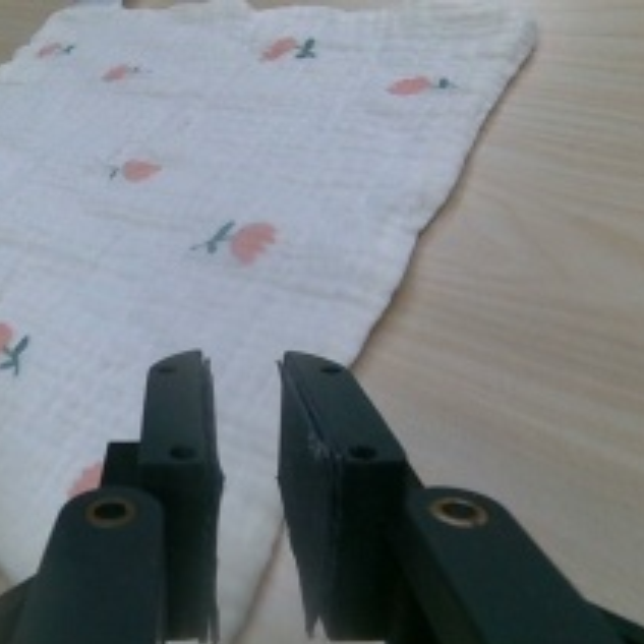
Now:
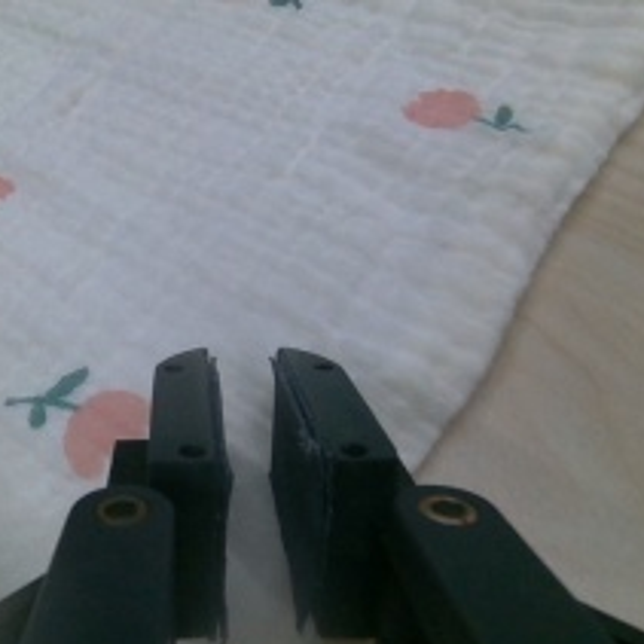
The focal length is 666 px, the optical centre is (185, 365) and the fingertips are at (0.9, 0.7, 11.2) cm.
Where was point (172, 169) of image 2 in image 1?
[258, 140]
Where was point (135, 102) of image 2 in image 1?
[226, 116]
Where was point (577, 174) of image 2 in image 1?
[486, 101]
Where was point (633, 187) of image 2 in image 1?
[517, 104]
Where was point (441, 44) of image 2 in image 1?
[402, 59]
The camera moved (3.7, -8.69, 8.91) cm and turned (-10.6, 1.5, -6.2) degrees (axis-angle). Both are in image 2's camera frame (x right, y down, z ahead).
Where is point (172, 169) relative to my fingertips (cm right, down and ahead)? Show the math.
Match in image 1: (258, 140)
Lens distortion: small
Without the rotation = (258, 140) rotated by (10.6, -1.5, 6.2) degrees = (279, 2)
Shift in y = 2 - 169 = -167 px
Pixels from centre = 2 - 365 = -363 px
Depth = (focal length × move down - pixels from centre × move ahead) / shift = (666 × (-8.69) - (-363) × 8.91) / (-167) = (-5787.54 - (-3234.33)) / (-167) = -2553.21 / (-167) = 15.3 cm
Right of the camera = (x - centre x) × depth / focal length = (172 - 185) × 15.3 / 666 = -0.3 cm
Down from the camera = (y - centre y) × depth / focal length = (169 - 365) × 15.3 / 666 = -4.5 cm
From the fingertips = (right, down, depth) - fingertips = (-0.3, -4.5, 15.3) - (0.9, 0.7, 11.2) = (-1.2, -5.2, 4.1) cm
Would closing now pinch that exact spot? no
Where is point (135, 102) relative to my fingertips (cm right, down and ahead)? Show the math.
Match in image 1: (226, 116)
Lens distortion: small
Without the rotation = (226, 116) rotated by (10.6, -1.5, 6.2) degrees = (248, -30)
Shift in y = -30 - 102 = -132 px
Pixels from centre = -30 - 365 = -395 px
Depth = (focal length × move down - pixels from centre × move ahead) / shift = (666 × (-8.69) - (-395) × 8.91) / (-132) = (-5787.54 - (-3519.45)) / (-132) = -2268.09 / (-132) = 17.2 cm
Right of the camera = (x - centre x) × depth / focal length = (135 - 185) × 17.2 / 666 = -1.3 cm
Down from the camera = (y - centre y) × depth / focal length = (102 - 365) × 17.2 / 666 = -6.8 cm
From the fingertips = (right, down, depth) - fingertips = (-1.3, -6.8, 17.2) - (0.9, 0.7, 11.2) = (-2.2, -7.5, 6.0) cm
Would closing now pinch that exact spot? no
